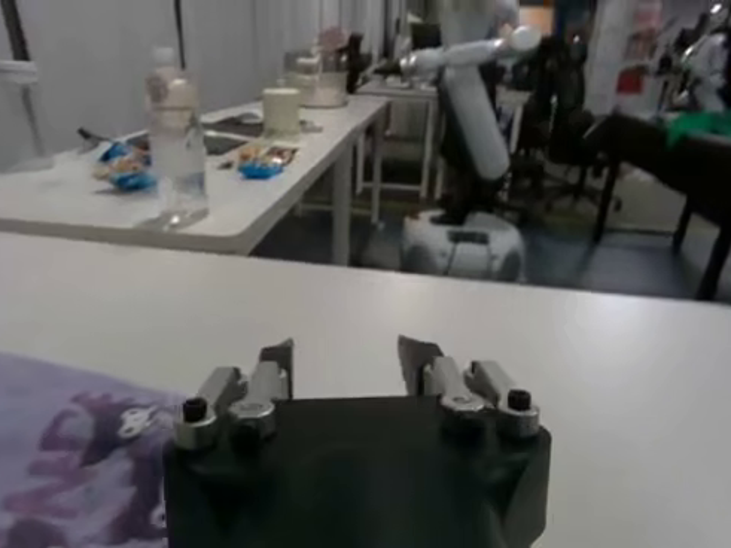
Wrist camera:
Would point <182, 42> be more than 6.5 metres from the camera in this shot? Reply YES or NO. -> NO.
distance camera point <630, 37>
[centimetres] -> Maybe 424.0 centimetres.
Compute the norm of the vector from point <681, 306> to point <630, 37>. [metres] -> My estimate is 4.658 metres.
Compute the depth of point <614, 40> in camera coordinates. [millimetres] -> I'd say 4282 millimetres.
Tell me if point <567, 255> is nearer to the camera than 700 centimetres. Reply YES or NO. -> YES.
